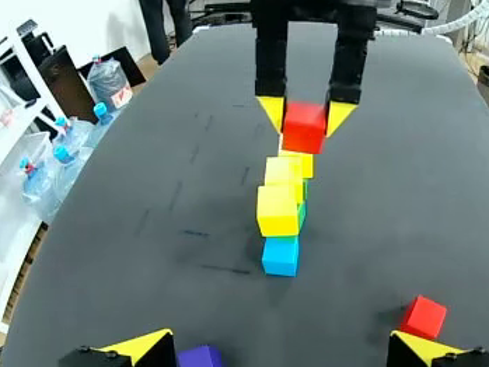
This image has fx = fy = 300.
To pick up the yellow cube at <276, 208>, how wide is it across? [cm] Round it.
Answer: 3 centimeters.
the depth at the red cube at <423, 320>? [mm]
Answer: 223 millimeters.
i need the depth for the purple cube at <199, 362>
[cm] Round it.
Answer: 22 centimeters.
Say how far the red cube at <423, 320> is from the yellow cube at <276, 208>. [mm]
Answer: 157 millimeters.
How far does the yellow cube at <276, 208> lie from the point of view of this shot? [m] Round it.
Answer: 0.22 meters.
